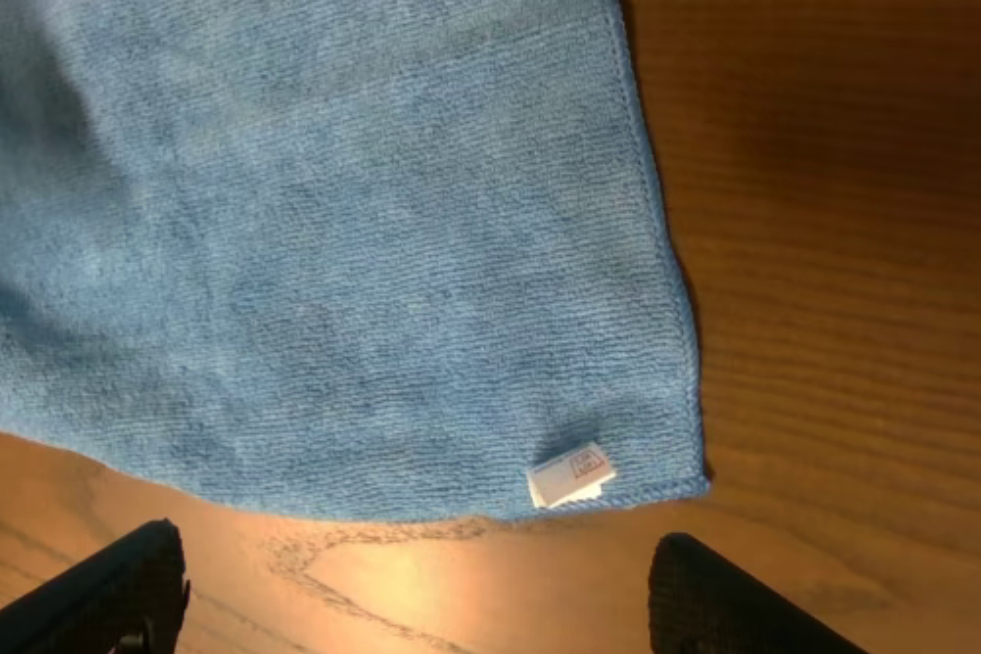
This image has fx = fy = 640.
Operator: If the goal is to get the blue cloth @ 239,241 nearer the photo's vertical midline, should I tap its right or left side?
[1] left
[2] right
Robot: 1
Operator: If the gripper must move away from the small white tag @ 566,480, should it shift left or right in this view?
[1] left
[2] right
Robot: 1
